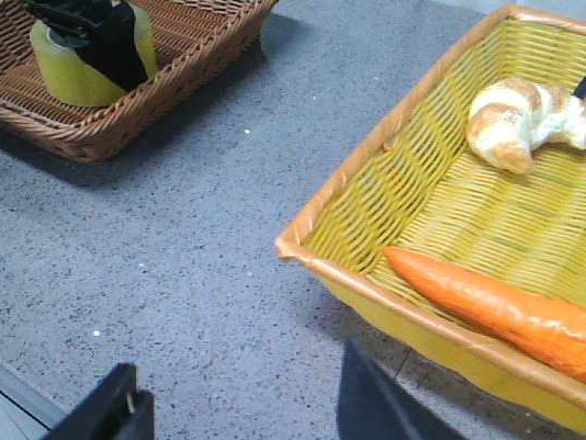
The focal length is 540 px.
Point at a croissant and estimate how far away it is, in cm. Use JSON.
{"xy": [516, 114], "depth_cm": 41.7}
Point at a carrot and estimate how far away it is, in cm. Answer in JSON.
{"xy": [543, 326], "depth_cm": 29.6}
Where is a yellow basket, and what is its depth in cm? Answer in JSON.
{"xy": [412, 189], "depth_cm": 40.6}
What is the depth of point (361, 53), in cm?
58.9
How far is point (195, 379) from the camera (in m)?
0.336
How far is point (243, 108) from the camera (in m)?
0.526
